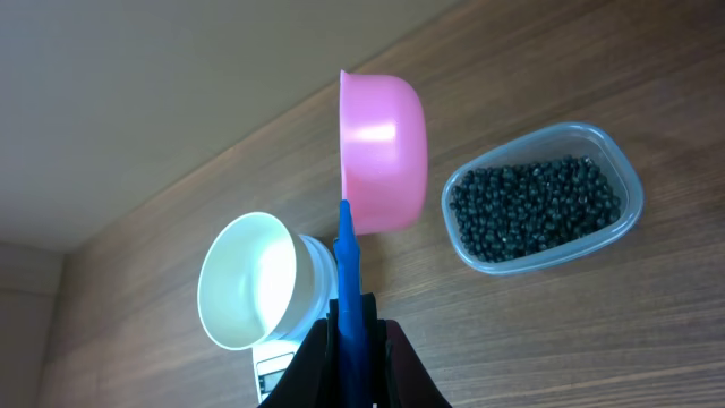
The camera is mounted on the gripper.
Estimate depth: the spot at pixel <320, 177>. roughly 57.7 cm
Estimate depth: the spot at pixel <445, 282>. roughly 42.2 cm
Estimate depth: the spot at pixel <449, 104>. roughly 49.6 cm
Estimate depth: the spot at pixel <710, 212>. roughly 32.1 cm
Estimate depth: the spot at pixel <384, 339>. roughly 8.3 cm
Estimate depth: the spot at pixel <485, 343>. roughly 38.1 cm
